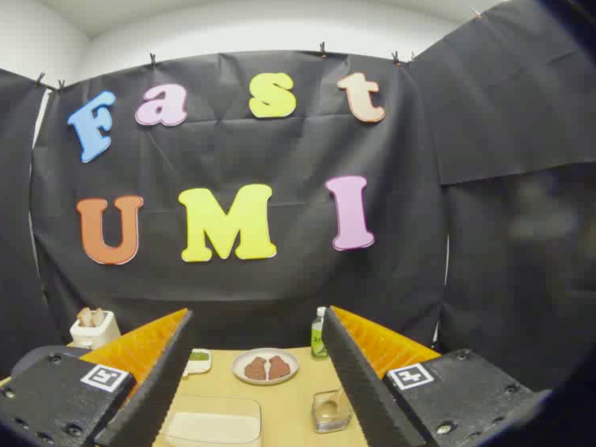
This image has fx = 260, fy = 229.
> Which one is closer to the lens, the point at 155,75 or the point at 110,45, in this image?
The point at 155,75.
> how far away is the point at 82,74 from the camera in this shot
101.7 cm.
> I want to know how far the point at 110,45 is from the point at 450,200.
250.0 cm.
